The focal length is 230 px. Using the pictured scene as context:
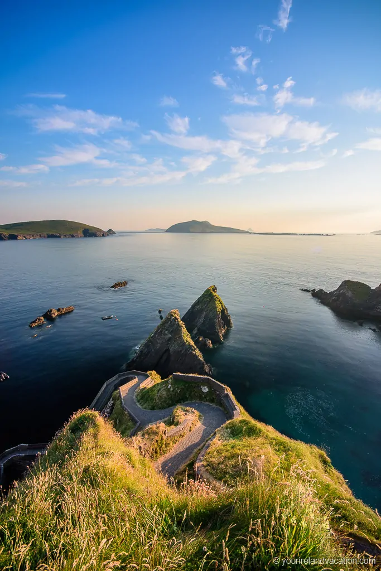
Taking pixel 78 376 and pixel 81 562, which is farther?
pixel 78 376

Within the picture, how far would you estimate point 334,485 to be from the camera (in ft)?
36.1

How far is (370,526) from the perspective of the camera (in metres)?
7.19

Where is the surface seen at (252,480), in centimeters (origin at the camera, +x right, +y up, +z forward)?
(165, -518, 614)

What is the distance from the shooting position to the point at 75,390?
104ft

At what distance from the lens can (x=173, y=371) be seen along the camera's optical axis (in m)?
36.0

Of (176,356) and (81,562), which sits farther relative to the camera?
(176,356)

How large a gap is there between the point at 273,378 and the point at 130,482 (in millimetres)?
32062

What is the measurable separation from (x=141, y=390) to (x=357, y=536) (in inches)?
1003

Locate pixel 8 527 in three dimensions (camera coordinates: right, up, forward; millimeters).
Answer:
(-3971, -5281, 5051)

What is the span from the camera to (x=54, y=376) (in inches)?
1351

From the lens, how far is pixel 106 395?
98.3 feet

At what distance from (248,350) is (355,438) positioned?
1945 cm

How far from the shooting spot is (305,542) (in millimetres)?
4074

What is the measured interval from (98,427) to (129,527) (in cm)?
1146

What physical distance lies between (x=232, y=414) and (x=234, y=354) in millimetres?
20168

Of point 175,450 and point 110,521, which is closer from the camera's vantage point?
point 110,521

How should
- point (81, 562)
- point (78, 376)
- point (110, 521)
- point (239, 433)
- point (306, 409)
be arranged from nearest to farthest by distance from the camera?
point (81, 562)
point (110, 521)
point (239, 433)
point (306, 409)
point (78, 376)

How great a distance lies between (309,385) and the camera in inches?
1303

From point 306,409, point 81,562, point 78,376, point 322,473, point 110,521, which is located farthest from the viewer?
point 78,376

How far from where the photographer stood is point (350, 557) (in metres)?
4.35

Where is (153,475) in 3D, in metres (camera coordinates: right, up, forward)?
(-1.53, -7.87, 9.59)

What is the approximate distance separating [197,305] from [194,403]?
1134 inches
